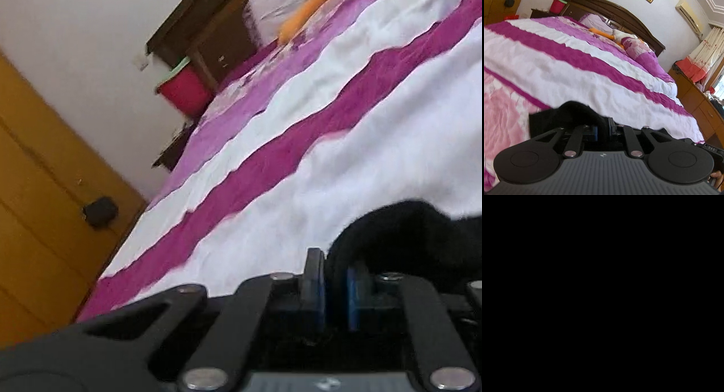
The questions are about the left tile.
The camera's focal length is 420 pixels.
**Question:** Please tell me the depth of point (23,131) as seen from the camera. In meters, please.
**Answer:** Approx. 2.437 m.

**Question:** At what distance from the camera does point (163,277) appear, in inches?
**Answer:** Approx. 22.4 in.

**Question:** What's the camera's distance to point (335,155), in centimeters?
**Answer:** Approx. 33.6 cm.

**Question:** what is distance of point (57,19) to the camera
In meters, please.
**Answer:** Approx. 2.302 m.

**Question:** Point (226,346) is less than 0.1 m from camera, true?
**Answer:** Yes.

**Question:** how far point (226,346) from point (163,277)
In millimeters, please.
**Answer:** Approx. 517 mm.

